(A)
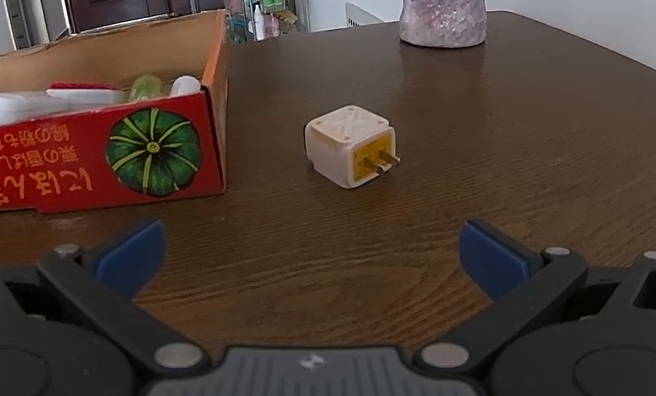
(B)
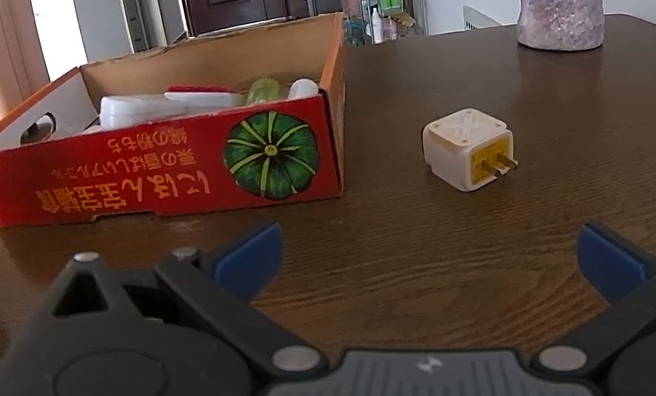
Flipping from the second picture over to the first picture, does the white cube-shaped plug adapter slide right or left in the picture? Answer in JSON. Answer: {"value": "left"}
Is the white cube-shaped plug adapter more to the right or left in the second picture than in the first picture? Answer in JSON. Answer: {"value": "right"}
